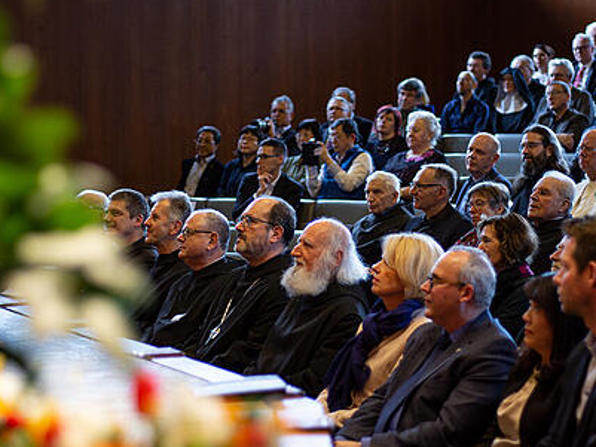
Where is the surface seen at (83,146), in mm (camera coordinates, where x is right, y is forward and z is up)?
(-2237, 12690, 807)

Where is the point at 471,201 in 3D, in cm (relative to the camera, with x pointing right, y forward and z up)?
(88, 609, 11)

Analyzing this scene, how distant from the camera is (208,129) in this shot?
11.6 metres

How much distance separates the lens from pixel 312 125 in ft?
33.8

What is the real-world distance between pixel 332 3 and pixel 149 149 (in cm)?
311

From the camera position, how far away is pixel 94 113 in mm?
12713

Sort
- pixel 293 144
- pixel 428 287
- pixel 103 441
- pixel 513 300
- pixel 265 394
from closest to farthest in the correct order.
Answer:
1. pixel 103 441
2. pixel 265 394
3. pixel 428 287
4. pixel 513 300
5. pixel 293 144

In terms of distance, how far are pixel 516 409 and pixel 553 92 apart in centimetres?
694

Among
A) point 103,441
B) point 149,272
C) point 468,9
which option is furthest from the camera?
point 468,9

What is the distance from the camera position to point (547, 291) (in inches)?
136

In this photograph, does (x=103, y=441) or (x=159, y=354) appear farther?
(x=159, y=354)

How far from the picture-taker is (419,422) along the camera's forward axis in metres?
3.77

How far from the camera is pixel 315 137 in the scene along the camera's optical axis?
10.2m

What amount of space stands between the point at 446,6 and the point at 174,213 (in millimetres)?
10037

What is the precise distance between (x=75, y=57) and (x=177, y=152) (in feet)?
5.00

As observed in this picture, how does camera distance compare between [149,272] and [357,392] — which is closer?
[357,392]

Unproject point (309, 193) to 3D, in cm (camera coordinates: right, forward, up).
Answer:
(10, 965, 24)

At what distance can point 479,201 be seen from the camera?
6047 mm

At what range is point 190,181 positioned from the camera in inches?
457

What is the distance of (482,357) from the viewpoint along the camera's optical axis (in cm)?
371

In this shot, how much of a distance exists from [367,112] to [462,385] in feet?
38.4

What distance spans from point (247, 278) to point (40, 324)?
491 cm

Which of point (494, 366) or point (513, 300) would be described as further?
point (513, 300)
